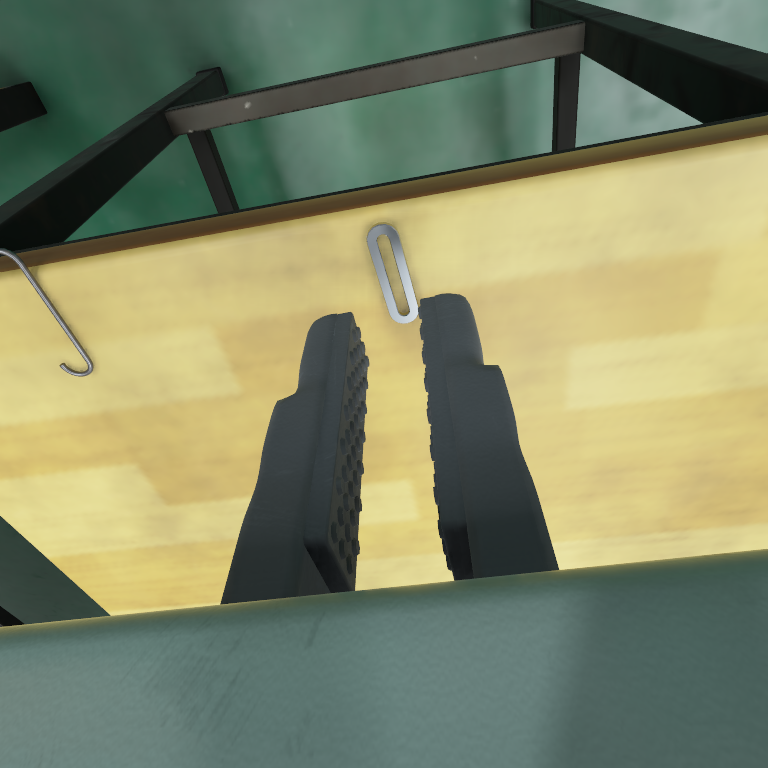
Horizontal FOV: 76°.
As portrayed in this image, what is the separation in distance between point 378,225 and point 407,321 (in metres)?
0.030

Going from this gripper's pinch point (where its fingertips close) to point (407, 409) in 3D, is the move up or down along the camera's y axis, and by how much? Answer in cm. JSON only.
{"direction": "down", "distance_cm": 3.4}

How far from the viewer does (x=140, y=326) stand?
0.149 m

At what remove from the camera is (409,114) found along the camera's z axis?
1.687 feet

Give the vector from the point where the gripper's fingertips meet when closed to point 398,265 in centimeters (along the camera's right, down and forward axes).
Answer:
(0.2, -0.7, 0.1)

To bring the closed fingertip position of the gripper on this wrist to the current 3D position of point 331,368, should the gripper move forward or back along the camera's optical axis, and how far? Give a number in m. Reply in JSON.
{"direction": "back", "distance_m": 0.036}

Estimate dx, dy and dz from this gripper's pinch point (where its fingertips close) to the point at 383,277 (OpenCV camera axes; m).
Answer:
(-0.002, -0.004, 0.003)

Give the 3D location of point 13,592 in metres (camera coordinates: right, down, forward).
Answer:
(-0.862, 0.485, 1.150)

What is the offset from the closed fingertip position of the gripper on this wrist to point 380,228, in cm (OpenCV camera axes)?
(-0.3, -1.5, -0.5)

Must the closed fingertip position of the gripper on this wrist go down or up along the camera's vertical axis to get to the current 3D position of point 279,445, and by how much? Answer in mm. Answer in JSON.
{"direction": "down", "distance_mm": 35}

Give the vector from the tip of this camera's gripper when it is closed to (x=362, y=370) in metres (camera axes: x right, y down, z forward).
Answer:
(-0.007, 0.022, -0.023)

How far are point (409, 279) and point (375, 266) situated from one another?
1.0 cm

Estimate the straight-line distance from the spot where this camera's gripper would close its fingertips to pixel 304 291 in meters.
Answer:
0.026

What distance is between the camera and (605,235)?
5.11 inches

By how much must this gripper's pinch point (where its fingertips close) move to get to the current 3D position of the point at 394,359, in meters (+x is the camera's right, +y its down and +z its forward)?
(0.001, 0.017, 0.023)

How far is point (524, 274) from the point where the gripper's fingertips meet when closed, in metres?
0.037

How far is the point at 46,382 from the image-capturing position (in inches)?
6.42

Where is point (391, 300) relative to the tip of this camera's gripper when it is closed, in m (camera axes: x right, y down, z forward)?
(0.000, 0.001, 0.008)

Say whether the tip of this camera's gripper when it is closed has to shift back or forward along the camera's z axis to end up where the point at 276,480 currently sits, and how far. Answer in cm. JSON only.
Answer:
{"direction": "back", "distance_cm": 5.6}
